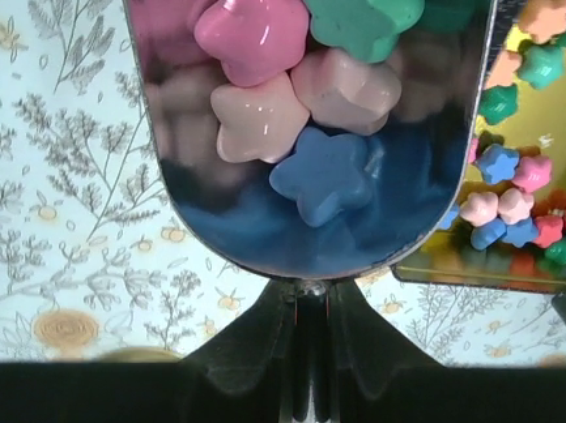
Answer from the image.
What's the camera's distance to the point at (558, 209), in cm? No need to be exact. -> 32 centimeters
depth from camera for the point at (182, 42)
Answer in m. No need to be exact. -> 0.09 meters
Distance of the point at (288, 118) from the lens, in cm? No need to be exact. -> 10 centimeters
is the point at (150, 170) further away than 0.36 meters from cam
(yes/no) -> no
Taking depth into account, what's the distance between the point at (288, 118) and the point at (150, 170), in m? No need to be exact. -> 0.19 meters
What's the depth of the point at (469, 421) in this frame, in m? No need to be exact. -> 0.03 meters
